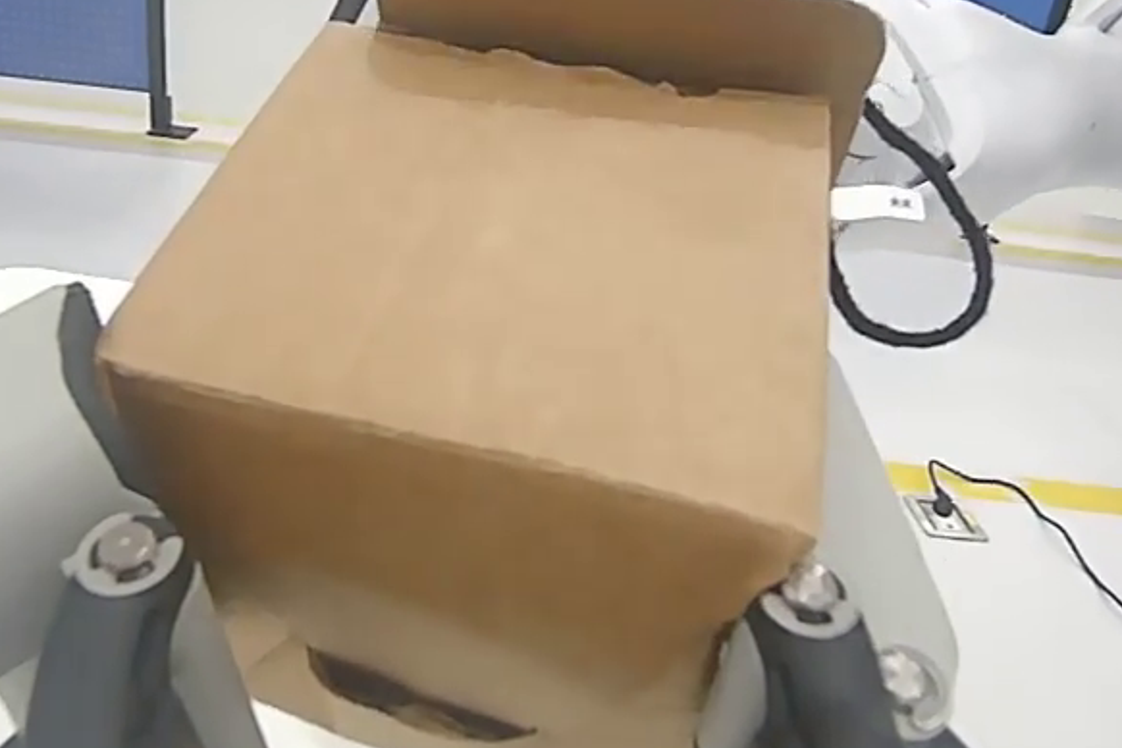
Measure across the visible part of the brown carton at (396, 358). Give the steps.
True span ≈ 7.5 cm
Edges: (117, 316), (824, 423)
Span in the image = √((824 − 117)² + (423 − 316)²) = 715 px
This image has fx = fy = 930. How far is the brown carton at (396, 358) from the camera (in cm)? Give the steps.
Depth = focal length × true span / span in the image = 930 × 7.5 / 715 = 9.8 cm
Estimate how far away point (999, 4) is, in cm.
291.6
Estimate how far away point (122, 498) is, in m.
0.091
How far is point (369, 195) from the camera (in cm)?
11.3
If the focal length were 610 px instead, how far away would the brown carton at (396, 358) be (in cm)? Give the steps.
Depth = focal length × true span / span in the image = 610 × 7.5 / 715 = 6.4 cm
